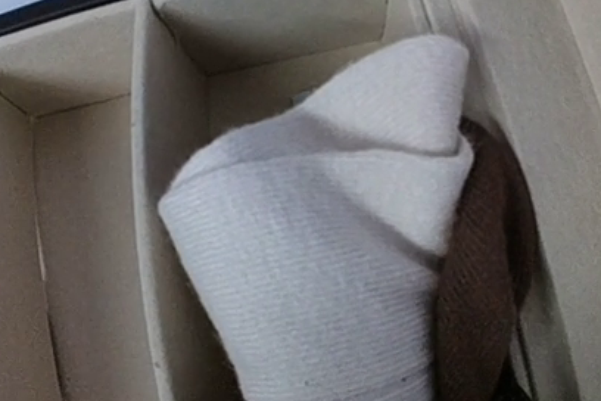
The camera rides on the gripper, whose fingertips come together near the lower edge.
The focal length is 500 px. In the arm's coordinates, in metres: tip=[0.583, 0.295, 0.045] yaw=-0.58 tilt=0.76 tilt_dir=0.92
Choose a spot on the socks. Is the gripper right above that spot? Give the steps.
Socks: pixel (329, 266)
Where the gripper would land: (381, 386)
Error right in the picture: about -0.008 m
Error up in the picture: about 0.023 m
Picture right, in the arm's axes = (cos(yaw), sin(yaw)) = (cos(-0.58), sin(-0.58)) = (0.836, -0.548)
Picture up, in the arm's axes = (-sin(yaw), cos(yaw)) = (0.548, 0.836)
Move = error right * picture right + error up * picture up = -0.008 * (0.836, -0.548) + 0.023 * (0.548, 0.836) = (0.006, 0.024) m
New position = tip + move = (0.583, 0.295) + (0.006, 0.024) = (0.589, 0.319) m
Distance to move = sqrt(0.006^2 + 0.024^2) = 0.025 m
Lined up (within 0.02 m)? 0.025 >= 0.02, so no
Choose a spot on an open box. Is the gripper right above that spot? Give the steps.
Open box: pixel (564, 148)
Where the gripper would land: (381, 386)
Error right in the picture: about 0.035 m
Error up in the picture: about 0.045 m
Picture right, in the arm's axes = (cos(yaw), sin(yaw)) = (cos(-0.58), sin(-0.58)) = (0.836, -0.548)
Picture up, in the arm's axes = (-sin(yaw), cos(yaw)) = (0.548, 0.836)
Move = error right * picture right + error up * picture up = 0.035 * (0.836, -0.548) + 0.045 * (0.548, 0.836) = (0.054, 0.018) m
New position = tip + move = (0.583, 0.295) + (0.054, 0.018) = (0.637, 0.313) m
Distance to move = sqrt(0.054^2 + 0.018^2) = 0.057 m
Lined up (within 0.02 m)? 0.057 >= 0.02, so no
